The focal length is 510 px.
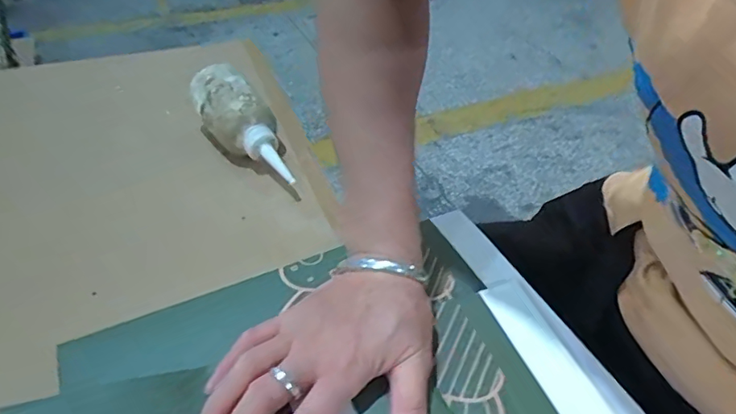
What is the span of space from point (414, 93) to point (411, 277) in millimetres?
117

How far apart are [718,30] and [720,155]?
37mm

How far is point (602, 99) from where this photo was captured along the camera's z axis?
6.778ft

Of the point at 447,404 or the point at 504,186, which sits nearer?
the point at 447,404

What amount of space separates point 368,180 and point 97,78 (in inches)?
19.32

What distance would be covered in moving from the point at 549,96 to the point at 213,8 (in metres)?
1.696

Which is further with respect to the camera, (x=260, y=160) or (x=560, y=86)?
(x=560, y=86)

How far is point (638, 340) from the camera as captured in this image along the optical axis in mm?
363

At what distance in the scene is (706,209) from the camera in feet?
0.599

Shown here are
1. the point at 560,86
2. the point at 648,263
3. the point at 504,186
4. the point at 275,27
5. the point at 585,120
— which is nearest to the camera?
the point at 648,263

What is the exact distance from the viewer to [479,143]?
1855mm

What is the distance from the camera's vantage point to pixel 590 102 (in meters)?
2.072

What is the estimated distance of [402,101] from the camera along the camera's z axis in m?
0.318

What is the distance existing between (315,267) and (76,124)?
0.476m

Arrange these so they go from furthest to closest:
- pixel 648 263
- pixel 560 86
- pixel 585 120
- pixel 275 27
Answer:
pixel 275 27
pixel 560 86
pixel 585 120
pixel 648 263

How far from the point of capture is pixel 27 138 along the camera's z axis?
64.9 centimetres

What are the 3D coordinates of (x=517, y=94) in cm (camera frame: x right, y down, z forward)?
(64.7, -48.7, 218.9)

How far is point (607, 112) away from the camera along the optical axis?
2014 millimetres

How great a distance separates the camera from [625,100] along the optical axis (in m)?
2.047

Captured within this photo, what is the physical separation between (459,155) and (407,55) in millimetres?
1499

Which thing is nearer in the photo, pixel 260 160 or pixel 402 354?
pixel 402 354

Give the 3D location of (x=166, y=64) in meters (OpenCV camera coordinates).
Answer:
(-0.269, -0.189, 0.673)

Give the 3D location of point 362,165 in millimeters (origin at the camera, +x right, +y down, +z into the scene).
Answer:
(-3, -27, 324)
